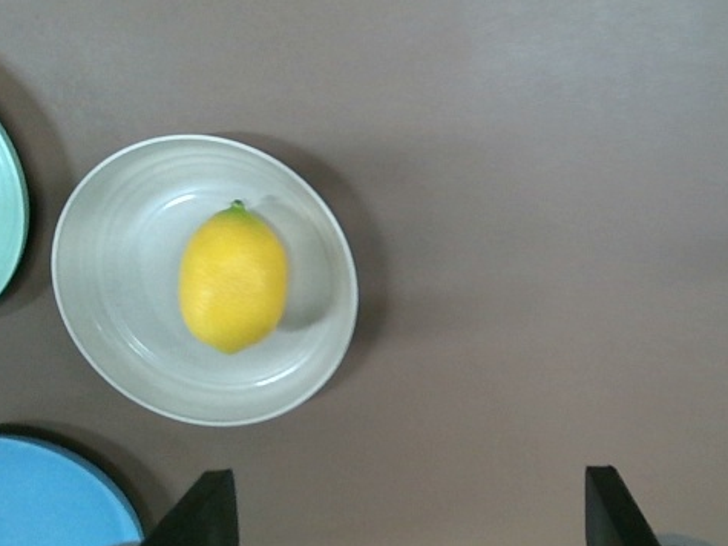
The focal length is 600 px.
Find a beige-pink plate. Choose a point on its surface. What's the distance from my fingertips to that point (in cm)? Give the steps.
Where the fingertips would meet: pixel (411, 476), depth ≈ 16.4 cm
Beige-pink plate: pixel (118, 252), depth ≈ 39.5 cm
Ahead = object depth - fingertip depth = 39.5 - 16.4 = 23.1 cm
Right of the fingertips ≈ -21.2 cm
Down from the fingertips ≈ -6.5 cm
Total distance = √(ahead² + right² + down²) = √(23.1² + (-21.2)² + (-6.5)²) = 32.0 cm
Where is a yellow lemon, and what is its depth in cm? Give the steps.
Location: (233, 279)
Edges: (233, 204), (233, 351)
Apparent size = 351 - 204 = 147 px
Actual size ≈ 9.0 cm
Distance from the camera = focal length × actual size / apparent size = 600 × 9.0 / 147 = 36.7 cm
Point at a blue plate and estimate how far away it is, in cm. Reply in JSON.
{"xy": [26, 519], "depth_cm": 44.9}
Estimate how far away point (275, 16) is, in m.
0.36
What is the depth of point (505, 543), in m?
0.47
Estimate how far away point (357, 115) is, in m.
0.38
